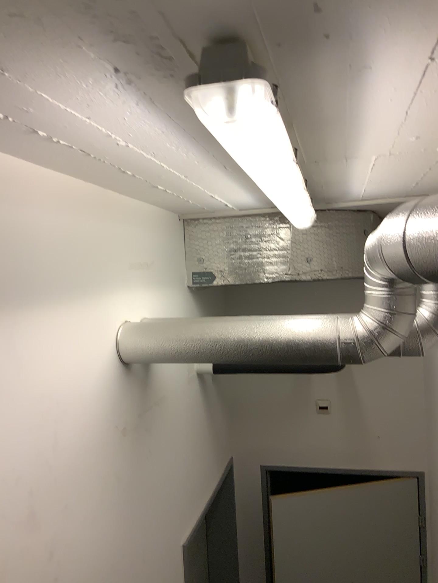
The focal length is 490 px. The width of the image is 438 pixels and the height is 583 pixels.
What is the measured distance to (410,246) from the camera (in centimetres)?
75

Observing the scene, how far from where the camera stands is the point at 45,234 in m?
1.25

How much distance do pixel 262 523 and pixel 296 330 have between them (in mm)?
2237

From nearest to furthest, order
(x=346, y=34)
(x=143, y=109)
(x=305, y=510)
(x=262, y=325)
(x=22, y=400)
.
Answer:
(x=346, y=34) → (x=143, y=109) → (x=22, y=400) → (x=262, y=325) → (x=305, y=510)

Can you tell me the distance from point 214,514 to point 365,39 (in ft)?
9.94

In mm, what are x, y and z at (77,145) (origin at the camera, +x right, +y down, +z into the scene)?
(-309, -307, 1070)

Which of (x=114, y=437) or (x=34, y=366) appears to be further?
(x=114, y=437)

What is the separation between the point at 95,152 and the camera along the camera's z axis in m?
1.13

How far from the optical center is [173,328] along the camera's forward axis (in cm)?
160

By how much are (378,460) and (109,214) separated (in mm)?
2357

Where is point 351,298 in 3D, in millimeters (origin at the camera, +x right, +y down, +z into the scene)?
(838, 83, 3057)

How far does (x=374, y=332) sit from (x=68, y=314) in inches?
34.5

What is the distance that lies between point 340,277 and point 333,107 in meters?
2.17

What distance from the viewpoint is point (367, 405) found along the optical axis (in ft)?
9.92

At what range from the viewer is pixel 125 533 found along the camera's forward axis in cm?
161

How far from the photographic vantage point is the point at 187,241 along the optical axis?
239 cm

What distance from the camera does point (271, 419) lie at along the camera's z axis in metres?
3.14

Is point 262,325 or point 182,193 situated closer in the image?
point 262,325

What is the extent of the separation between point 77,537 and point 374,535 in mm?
2213

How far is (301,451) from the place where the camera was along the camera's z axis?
3.12 m

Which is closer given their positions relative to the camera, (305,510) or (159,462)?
(159,462)

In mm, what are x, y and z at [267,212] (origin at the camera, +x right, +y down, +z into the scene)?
(217, -326, 2160)

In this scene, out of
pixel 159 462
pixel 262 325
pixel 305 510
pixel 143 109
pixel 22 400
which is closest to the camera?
pixel 143 109
